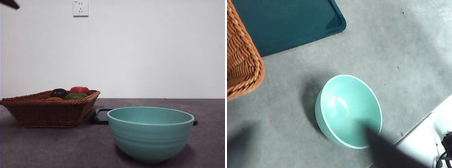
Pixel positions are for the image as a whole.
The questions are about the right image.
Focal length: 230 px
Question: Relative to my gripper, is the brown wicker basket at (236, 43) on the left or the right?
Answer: From what I can see, left.

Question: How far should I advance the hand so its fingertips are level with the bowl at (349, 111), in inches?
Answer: I'd say 10.6 inches.

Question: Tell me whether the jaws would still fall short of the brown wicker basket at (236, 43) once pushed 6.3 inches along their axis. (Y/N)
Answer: Y

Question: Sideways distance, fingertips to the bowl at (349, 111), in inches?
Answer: Close to 2.8 inches right.

